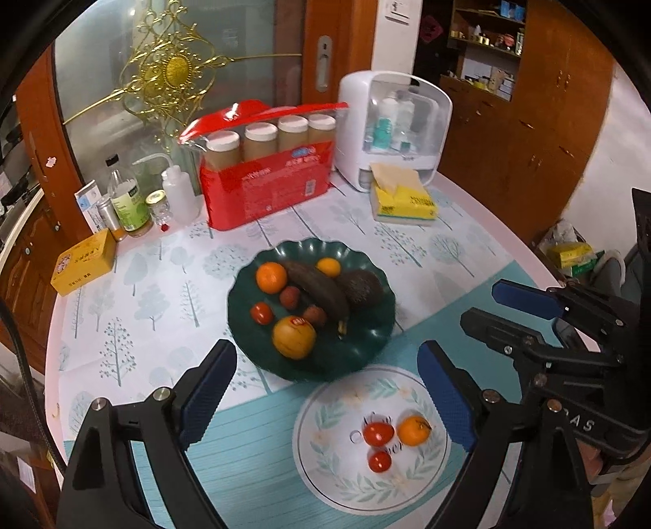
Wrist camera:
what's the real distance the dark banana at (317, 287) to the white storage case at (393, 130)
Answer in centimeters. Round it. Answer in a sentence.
The straight-line distance between the dark banana at (317, 287) and the white storage case at (393, 130) is 45 cm.

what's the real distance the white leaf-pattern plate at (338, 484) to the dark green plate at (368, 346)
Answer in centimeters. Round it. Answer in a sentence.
The straight-line distance between the white leaf-pattern plate at (338, 484) and the dark green plate at (368, 346) is 19 cm.

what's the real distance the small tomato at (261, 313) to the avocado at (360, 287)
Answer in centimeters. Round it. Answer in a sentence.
The straight-line distance between the small tomato at (261, 313) and the avocado at (360, 287) is 14 cm.

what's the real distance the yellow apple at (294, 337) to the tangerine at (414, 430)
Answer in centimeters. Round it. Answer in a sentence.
The straight-line distance between the yellow apple at (294, 337) and the tangerine at (414, 430) is 18 cm.

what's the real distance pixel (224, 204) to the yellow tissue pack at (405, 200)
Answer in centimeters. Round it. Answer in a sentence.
The straight-line distance between pixel (224, 204) and the yellow tissue pack at (405, 200) is 35 cm.

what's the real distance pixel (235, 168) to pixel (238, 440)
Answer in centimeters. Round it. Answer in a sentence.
The straight-line distance between pixel (235, 168) and pixel (238, 440) is 40 cm.

